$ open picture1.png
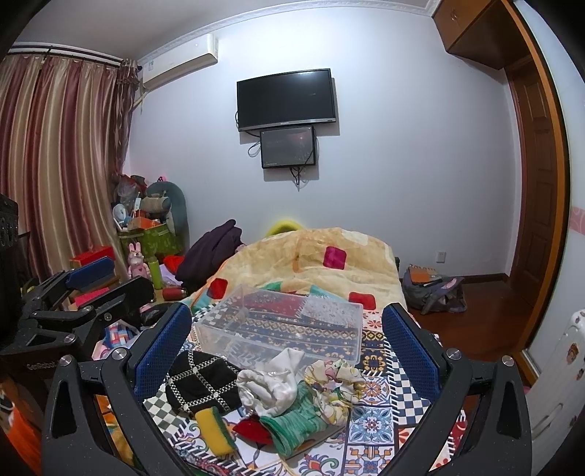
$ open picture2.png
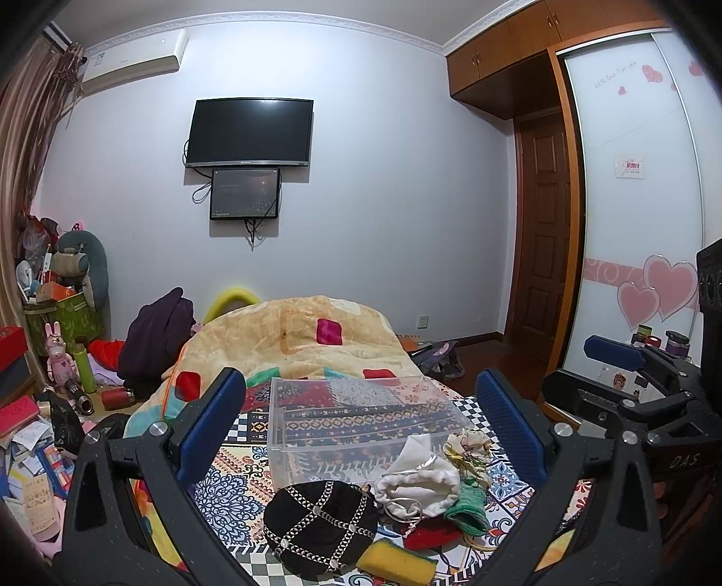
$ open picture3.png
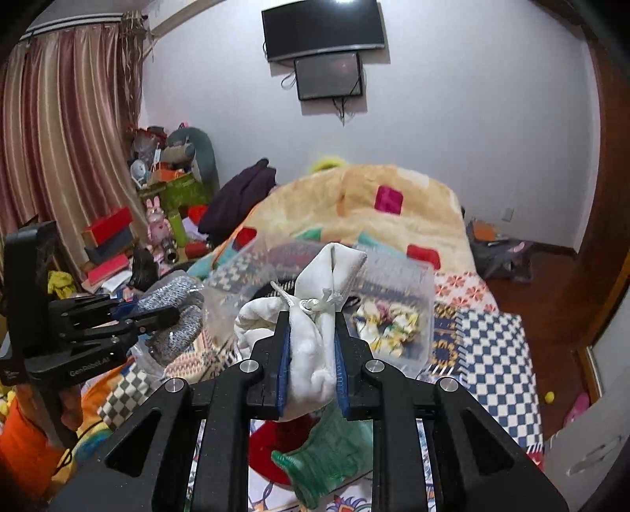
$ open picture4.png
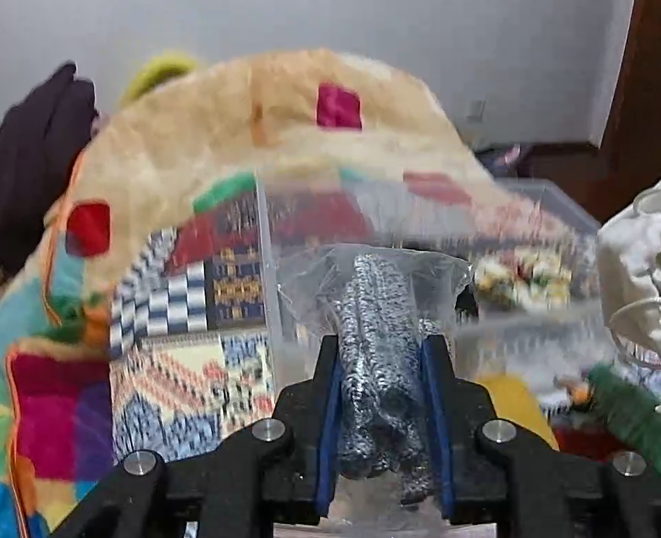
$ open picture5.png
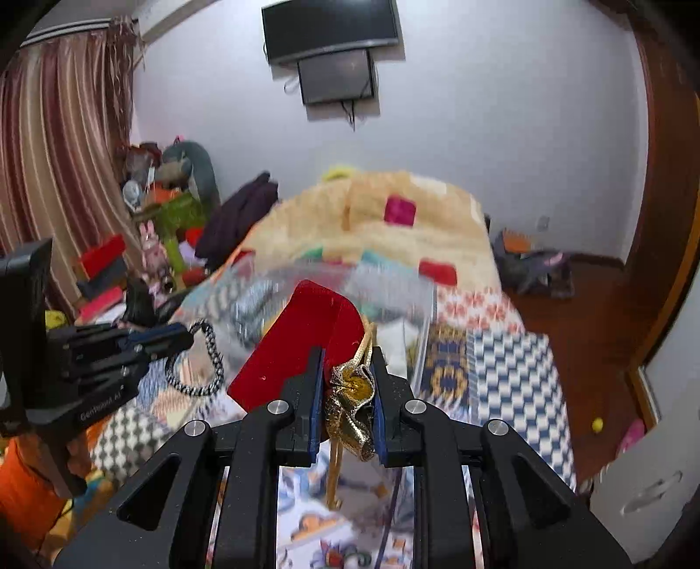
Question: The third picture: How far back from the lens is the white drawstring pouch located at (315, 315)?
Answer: 0.4 ft

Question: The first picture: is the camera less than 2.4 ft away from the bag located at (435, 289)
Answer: No

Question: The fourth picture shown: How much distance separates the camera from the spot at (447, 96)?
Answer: 5.6 ft

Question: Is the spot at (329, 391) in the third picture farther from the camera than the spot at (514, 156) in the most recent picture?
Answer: No

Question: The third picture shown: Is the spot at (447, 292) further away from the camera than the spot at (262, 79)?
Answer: No

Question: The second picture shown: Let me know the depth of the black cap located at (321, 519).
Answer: 0.6 ft

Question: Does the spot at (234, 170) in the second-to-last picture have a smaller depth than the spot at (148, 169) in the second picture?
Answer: Yes

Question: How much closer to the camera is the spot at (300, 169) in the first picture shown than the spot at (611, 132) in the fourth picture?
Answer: 0.9 ft

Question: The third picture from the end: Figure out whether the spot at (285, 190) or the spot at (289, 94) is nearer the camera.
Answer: The spot at (285, 190)

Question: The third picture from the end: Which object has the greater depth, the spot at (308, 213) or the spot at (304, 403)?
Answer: The spot at (308, 213)

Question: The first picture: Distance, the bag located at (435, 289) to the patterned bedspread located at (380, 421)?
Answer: 4.3 ft

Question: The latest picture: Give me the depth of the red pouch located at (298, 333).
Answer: 0.5 ft

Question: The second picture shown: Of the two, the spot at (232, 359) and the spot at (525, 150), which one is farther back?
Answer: The spot at (525, 150)

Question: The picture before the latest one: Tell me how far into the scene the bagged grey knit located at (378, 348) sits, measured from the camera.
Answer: 0.4 ft

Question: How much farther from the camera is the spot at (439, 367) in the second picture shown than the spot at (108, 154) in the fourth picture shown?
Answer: 3.2 ft

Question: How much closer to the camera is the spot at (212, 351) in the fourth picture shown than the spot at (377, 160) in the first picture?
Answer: 3.9 ft

